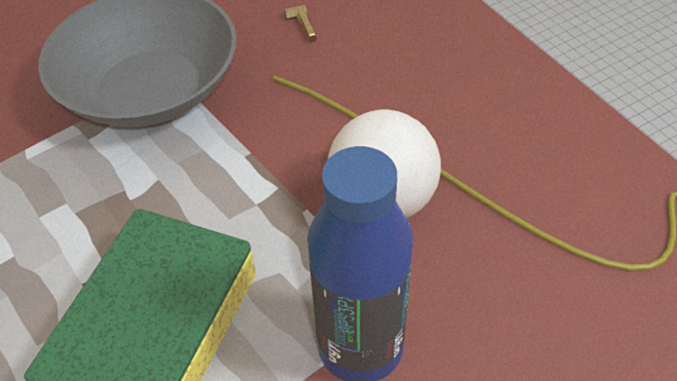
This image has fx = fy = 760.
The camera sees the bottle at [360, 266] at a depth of 31.7 cm.
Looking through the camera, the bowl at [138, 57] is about 56.3 cm away.
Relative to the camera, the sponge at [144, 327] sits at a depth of 38.5 cm.
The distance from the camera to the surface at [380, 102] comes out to 53.1 cm.
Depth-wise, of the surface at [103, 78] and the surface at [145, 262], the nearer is the surface at [145, 262].
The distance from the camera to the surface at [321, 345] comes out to 38.9 cm.
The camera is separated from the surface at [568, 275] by 43.8 cm.
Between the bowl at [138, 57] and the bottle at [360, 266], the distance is 32.1 cm.
